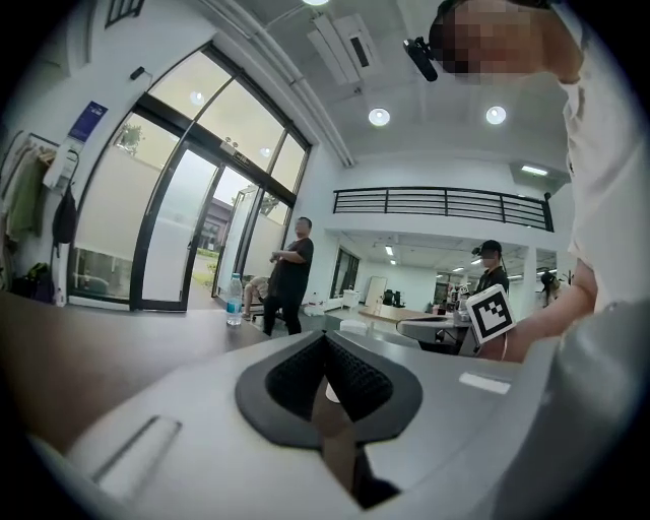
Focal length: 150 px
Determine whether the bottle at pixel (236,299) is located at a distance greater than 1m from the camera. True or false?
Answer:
false
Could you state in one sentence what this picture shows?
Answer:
The picture shows a wide-angle view from behind a gripper in a spacious white room where several people are gathered near tables and glass doors.
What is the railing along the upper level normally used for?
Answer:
Preventing people from falling
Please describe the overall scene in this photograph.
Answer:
The photograph shows a bright, high-ceilinged indoor space with large black-framed glass doors, white walls and an upper level bordered by a dark railing. Several people are present, including one close to the camera on the right and another in dark clothing standing near the doors. A gripper with dark, textured fingers occupies the foreground, and garments hang along the wall on the left.
